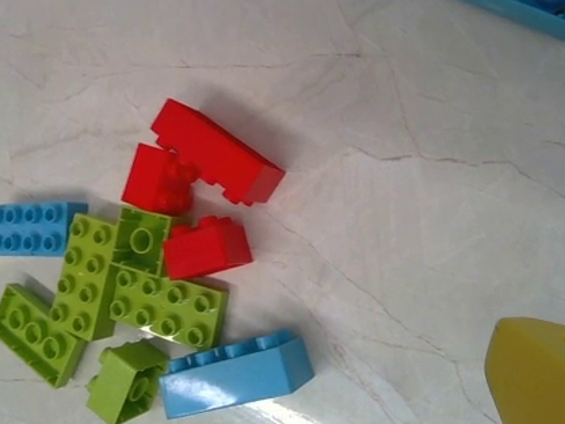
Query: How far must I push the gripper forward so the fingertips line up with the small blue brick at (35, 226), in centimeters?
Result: 19.2 centimeters.
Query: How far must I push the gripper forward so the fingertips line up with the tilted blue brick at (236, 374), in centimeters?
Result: 9.5 centimeters.
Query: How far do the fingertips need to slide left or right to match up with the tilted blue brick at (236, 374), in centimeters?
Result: Right by 0.9 centimeters.
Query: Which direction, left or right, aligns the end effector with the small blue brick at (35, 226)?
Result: Left.
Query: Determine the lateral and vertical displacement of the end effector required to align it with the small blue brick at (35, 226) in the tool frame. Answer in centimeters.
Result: Left by 10.6 centimeters and down by 10.8 centimeters.
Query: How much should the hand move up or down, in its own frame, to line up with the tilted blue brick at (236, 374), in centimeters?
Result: Down by 11.7 centimeters.
